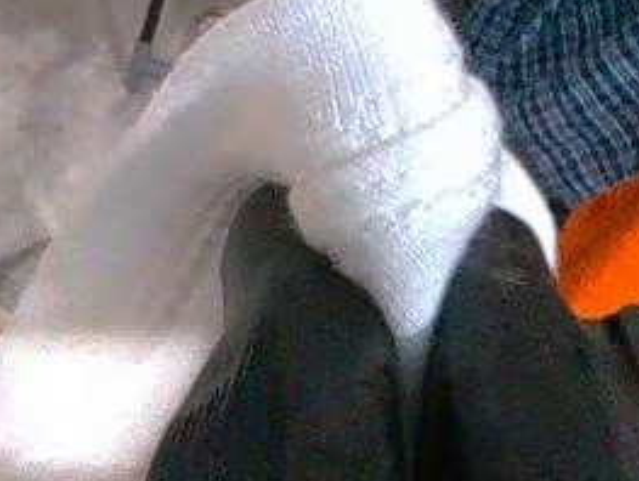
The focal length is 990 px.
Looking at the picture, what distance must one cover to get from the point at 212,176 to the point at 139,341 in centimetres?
3.0

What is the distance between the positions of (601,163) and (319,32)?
0.799 metres

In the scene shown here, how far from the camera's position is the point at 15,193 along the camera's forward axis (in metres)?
1.045

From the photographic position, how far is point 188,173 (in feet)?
0.307

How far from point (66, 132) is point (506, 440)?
3.697 ft

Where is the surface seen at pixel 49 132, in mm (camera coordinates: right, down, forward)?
(-311, -125, 1126)

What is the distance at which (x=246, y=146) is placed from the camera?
8.2cm

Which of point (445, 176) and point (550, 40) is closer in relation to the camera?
point (445, 176)

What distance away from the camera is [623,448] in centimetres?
6.2

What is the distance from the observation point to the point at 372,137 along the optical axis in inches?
2.83

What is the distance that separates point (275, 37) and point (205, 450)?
3.3 cm

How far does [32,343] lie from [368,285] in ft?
0.216

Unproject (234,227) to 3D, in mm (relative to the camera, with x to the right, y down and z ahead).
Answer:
(-8, -1, 88)

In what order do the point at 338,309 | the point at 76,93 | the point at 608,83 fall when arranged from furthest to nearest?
the point at 76,93 → the point at 608,83 → the point at 338,309

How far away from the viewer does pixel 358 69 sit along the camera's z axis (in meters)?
0.074

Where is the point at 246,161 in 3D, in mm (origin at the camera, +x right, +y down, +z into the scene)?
(-6, -7, 83)

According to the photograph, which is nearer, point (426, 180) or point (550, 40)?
point (426, 180)

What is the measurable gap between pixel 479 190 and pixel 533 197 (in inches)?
0.50

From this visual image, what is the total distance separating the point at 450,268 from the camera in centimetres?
7.2

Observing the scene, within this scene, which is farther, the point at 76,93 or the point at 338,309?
the point at 76,93

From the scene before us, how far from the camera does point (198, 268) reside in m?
0.104

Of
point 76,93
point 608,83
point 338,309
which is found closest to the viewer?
point 338,309

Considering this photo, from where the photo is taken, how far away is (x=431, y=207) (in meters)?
0.072
